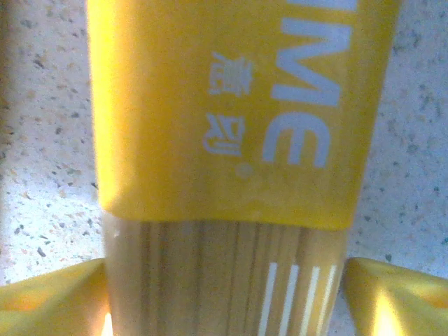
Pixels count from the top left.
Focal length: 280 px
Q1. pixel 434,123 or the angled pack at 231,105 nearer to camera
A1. The angled pack at 231,105

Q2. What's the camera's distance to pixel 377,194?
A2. 3.7 inches

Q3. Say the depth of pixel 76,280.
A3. 2.9 inches

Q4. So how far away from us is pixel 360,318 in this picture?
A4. 3.3 inches

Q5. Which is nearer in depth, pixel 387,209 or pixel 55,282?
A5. Pixel 55,282

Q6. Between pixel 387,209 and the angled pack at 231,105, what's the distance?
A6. 2.7 inches

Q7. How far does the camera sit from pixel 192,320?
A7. 3.0 inches

